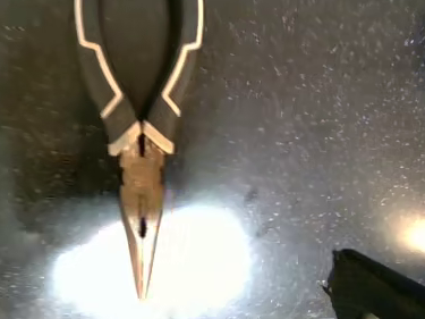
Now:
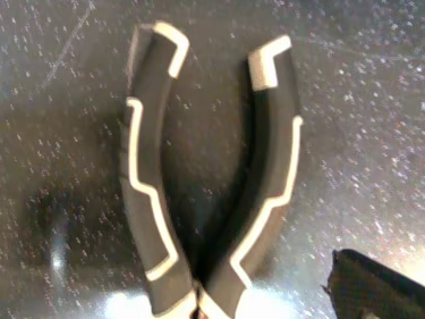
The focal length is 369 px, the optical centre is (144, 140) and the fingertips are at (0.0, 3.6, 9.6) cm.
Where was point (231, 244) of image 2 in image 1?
[161, 85]
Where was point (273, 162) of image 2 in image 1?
[186, 19]
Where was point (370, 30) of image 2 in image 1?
out of view
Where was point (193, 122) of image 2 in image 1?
[125, 1]
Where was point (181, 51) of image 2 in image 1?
out of view
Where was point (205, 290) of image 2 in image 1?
[147, 121]
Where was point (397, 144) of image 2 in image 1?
[284, 6]
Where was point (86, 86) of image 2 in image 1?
out of view
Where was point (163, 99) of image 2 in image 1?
out of view
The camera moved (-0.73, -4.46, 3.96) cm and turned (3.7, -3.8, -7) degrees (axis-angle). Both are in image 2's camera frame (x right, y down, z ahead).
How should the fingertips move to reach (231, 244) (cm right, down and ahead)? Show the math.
Match in image 1: (161, 85)
Lens distortion: small
Without the rotation = (161, 85) rotated by (-3.7, 3.8, 7) degrees = (191, 113)
Parallax in y = 113 - 244 = -131 px
Pixels from centre = 113 - 140 = -27 px
Depth = (focal length · move down - pixels from centre · move ahead) / parallax = (369 · (-4.46) - (-27) · 3.96) / (-131) = (-1645.74 - (-106.92)) / (-131) = -1538.82 / (-131) = 11.7 cm
Right of the camera = (x - centre x) · depth / focal length = (231 - 144) · 11.7 / 369 = 2.8 cm
Down from the camera = (y - centre y) · depth / focal length = (244 - 140) · 11.7 / 369 = 3.3 cm
Offset = (right, down, depth) - fingertips = (2.8, 3.3, 11.7) - (0.0, 3.6, 9.6) = (2.8, -0.3, 2.1) cm
Between the fingers? no
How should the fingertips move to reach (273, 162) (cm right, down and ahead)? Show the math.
Match in image 1: (186, 19)
Lens distortion: small
Without the rotation = (186, 19) rotated by (-3.7, 3.8, 7) degrees = (223, 51)
Parallax in y = 51 - 162 = -111 px
Pixels from centre = 51 - 140 = -89 px
Depth = (focal length · move down - pixels from centre · move ahead) / parallax = (369 · (-4.46) - (-89) · 3.96) / (-111) = (-1645.74 - (-352.44)) / (-111) = -1293.3 / (-111) = 11.7 cm
Right of the camera = (x - centre x) · depth / focal length = (273 - 144) · 11.7 / 369 = 4.1 cm
Down from the camera = (y - centre y) · depth / focal length = (162 - 140) · 11.7 / 369 = 0.7 cm
Offset = (right, down, depth) - fingertips = (4.1, 0.7, 11.7) - (0.0, 3.6, 9.6) = (4.1, -2.9, 2.1) cm
Between the fingers? no
